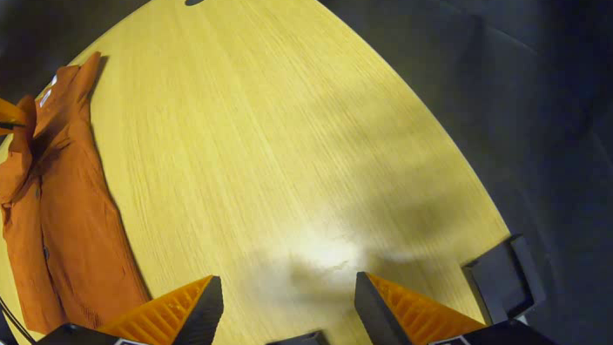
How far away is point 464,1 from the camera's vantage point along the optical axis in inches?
15.78

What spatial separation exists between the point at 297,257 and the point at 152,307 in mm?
138

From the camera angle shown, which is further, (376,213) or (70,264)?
(70,264)

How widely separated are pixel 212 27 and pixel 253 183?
281 mm

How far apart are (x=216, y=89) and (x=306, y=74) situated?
10.6 cm

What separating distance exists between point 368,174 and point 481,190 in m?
0.100

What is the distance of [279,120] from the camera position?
0.861 feet

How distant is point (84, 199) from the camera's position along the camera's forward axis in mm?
284

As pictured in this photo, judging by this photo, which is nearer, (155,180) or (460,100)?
(155,180)

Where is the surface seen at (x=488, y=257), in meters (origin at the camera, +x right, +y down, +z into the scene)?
(0.136, 0.071, 0.166)

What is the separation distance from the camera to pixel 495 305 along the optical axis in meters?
0.150

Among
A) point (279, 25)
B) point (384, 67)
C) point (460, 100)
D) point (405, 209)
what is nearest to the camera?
point (405, 209)

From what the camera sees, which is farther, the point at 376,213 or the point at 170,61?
the point at 170,61

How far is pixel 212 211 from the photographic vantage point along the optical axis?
24.9 centimetres

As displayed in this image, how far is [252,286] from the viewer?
0.720ft

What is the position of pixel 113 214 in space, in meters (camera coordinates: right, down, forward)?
(-0.225, 0.058, 0.267)

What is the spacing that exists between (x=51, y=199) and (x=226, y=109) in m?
0.341

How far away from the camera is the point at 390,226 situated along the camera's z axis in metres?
0.211

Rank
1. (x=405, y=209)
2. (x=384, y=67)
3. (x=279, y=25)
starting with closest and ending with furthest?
(x=405, y=209), (x=384, y=67), (x=279, y=25)

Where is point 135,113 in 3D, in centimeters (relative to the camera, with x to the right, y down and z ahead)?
(-23.0, -9.0, 31.8)

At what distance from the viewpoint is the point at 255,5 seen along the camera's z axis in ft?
1.098

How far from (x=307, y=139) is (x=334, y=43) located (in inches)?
5.30

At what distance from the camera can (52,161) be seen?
0.330 meters
